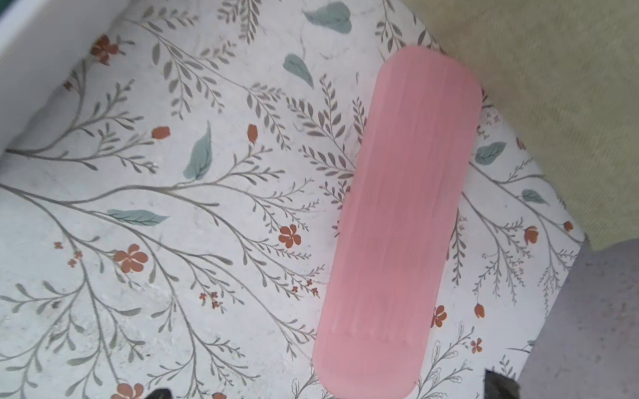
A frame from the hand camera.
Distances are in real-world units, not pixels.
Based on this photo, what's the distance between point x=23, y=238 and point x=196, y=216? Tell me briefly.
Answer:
Approximately 8cm.
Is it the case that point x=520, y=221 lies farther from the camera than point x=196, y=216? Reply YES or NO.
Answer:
YES
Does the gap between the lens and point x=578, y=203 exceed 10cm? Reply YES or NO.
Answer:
YES
